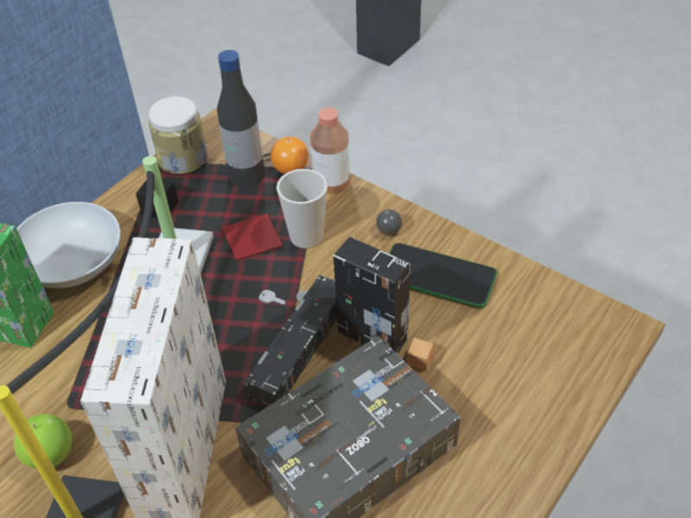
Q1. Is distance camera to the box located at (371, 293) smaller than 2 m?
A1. Yes.

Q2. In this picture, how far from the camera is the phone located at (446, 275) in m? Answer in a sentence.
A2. Its depth is about 1.24 m.

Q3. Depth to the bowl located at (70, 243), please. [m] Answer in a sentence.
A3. It's 1.32 m away.

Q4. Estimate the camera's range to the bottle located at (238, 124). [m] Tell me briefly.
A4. 1.30 m from the camera.

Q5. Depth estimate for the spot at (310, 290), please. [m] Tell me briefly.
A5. Somewhere near 1.19 m.

